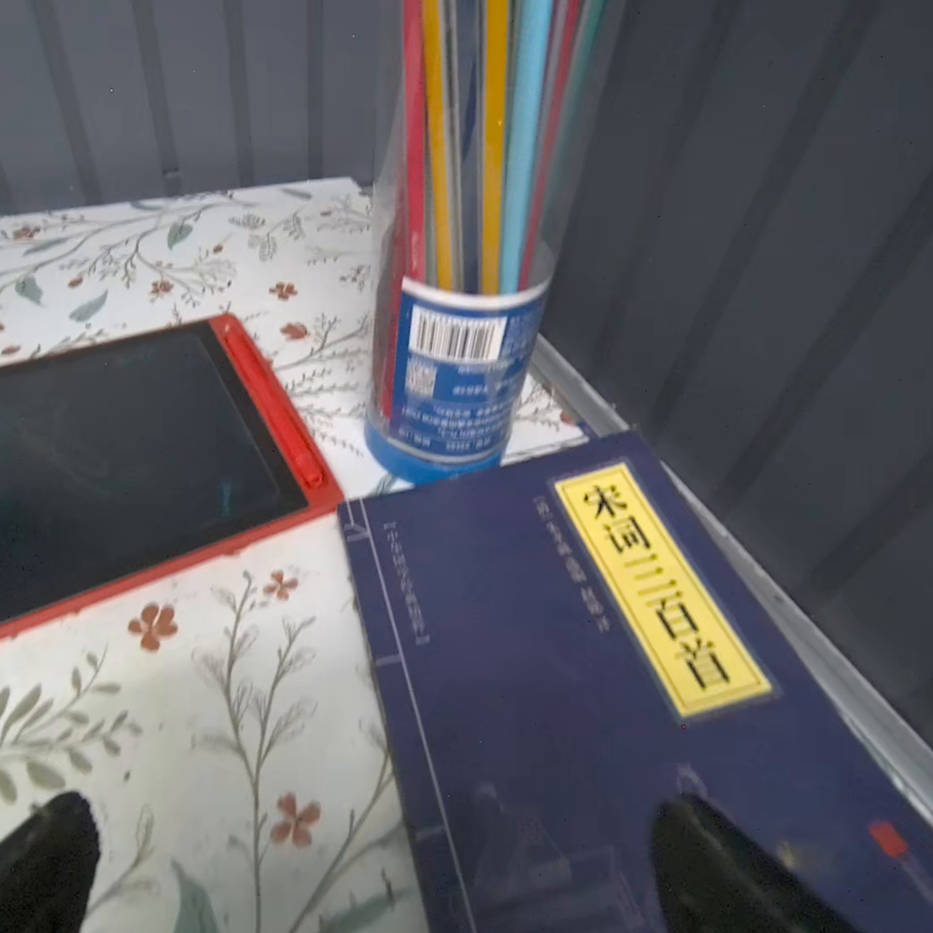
Query: Along the approach vector, what's the offset from the TCP to the yellow label near (x=683, y=622)? Report lengths in centimeters.
Result: ~9.2 centimeters
Query: I need the distance between the fingertips and the floral table cover near (x=208, y=706). Report lengths in centimeters.
Result: ~10.2 centimeters
Query: How far does the yellow label near (x=683, y=622) sit to either side of the jaws? Report lengths in centimeters.
Result: Right by 9.9 centimeters
